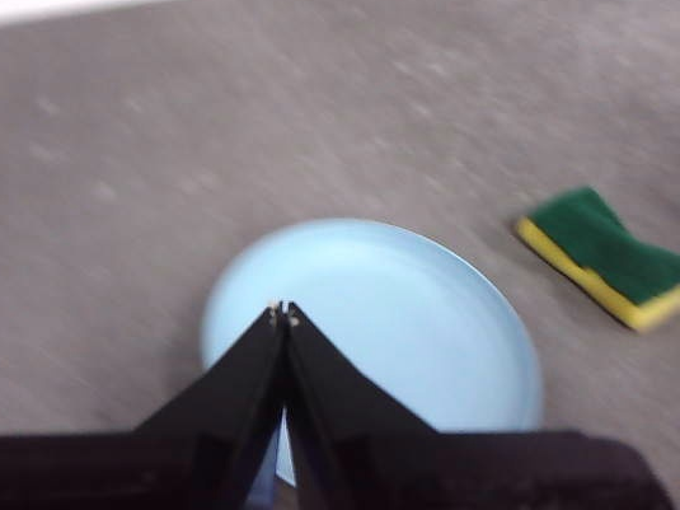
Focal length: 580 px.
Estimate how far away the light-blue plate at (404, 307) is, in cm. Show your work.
True size ≈ 20.6 cm
Edge pixels: (222, 275), (536, 360)
Size in the image = √((536 - 222)² + (360 - 275)²) = 325 px
Depth = focal length · true size / size in the image = 580 · 20.6 / 325 = 36.8 cm
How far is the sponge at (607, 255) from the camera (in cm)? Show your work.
True size ≈ 5.2 cm
Edge pixels: (582, 287), (627, 230)
Size in the image = √((627 - 582)² + (287 - 230)²) = 73 px
Depth = focal length · true size / size in the image = 580 · 5.2 / 73 = 41.3 cm
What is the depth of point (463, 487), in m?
0.05
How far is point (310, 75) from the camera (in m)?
0.64
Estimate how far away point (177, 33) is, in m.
0.69
